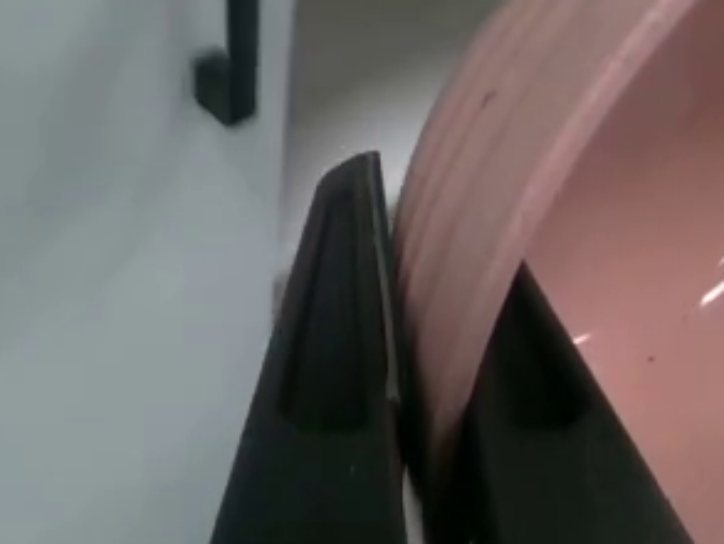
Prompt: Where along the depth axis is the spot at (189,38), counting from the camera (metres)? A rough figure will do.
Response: Approximately 0.28 m.

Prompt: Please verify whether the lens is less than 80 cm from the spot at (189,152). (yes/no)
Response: yes

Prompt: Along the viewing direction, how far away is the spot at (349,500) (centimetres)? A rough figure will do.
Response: About 7 cm.

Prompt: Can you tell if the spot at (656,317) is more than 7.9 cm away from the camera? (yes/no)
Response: yes

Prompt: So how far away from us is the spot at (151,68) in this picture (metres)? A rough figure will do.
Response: It's roughly 0.28 m from the lens.

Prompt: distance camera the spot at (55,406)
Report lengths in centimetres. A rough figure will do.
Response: The camera is 40 cm from the spot at (55,406).

